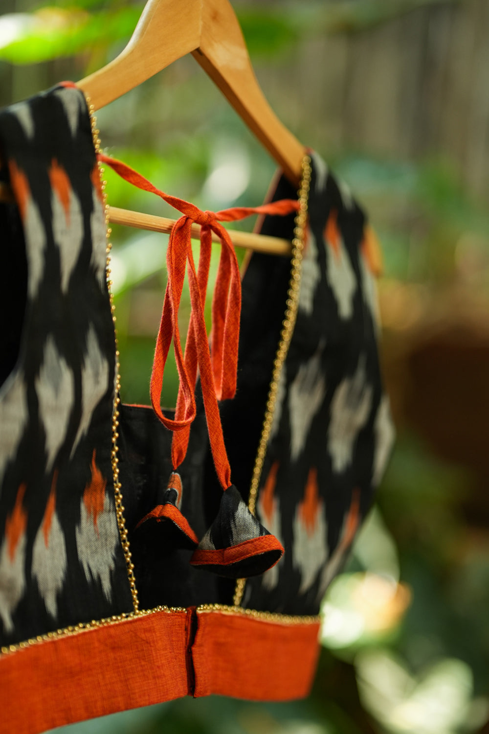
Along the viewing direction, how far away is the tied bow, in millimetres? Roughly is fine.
Approx. 565 millimeters.
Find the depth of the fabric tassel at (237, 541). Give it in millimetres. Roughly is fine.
Approx. 519 millimeters.
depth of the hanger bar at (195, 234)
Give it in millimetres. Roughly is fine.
Approx. 579 millimeters.
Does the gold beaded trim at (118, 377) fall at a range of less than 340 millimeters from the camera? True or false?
False.
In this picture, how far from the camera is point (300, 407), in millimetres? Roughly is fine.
Approx. 641 millimeters.
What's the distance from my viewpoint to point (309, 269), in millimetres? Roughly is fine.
Approx. 631 millimeters.
